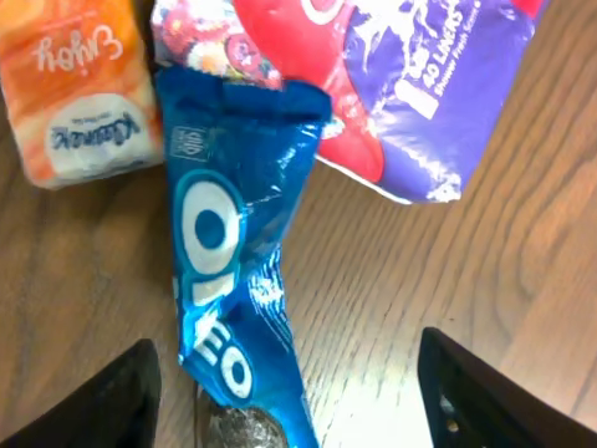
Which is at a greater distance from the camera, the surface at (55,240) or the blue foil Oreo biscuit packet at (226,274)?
surface at (55,240)
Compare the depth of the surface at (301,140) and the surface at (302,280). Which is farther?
surface at (302,280)
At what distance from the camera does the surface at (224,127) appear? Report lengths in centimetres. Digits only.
13.1
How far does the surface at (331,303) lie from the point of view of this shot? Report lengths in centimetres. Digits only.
18.9
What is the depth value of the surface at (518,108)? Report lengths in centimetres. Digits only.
20.9
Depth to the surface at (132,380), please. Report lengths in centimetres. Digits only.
8.1
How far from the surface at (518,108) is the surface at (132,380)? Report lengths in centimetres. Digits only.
21.4
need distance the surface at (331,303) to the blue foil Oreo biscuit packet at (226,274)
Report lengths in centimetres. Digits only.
6.7
